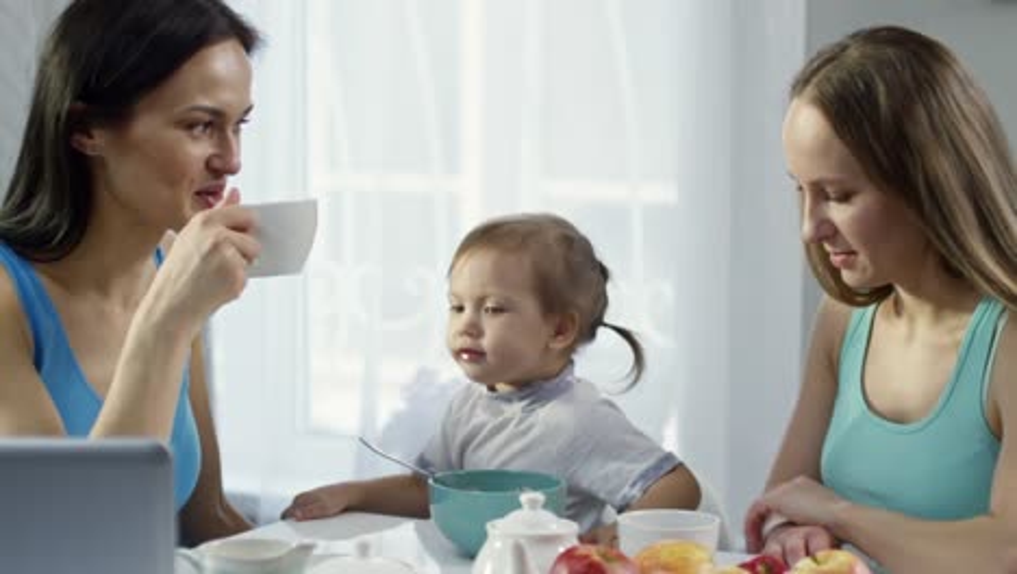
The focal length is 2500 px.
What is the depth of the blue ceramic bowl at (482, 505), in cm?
228.2
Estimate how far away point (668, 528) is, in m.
2.17
